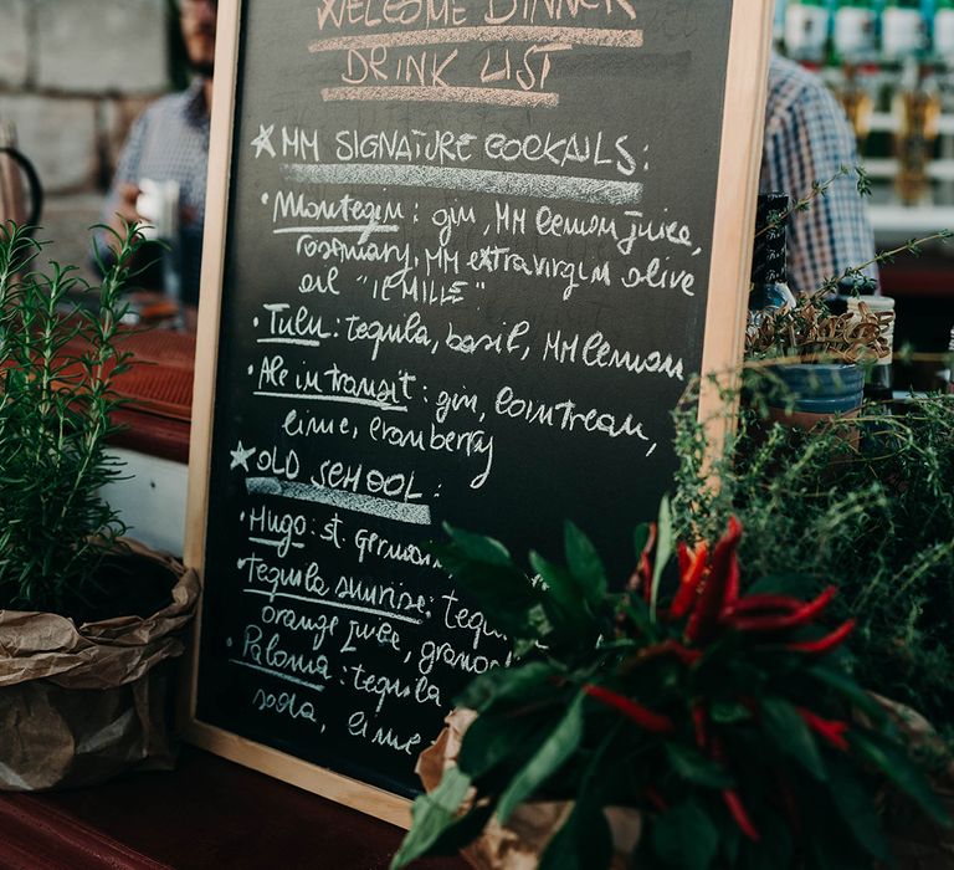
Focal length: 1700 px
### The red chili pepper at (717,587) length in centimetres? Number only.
7

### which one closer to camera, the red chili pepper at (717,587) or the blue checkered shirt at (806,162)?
red chili pepper

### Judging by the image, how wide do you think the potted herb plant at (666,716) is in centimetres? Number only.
27

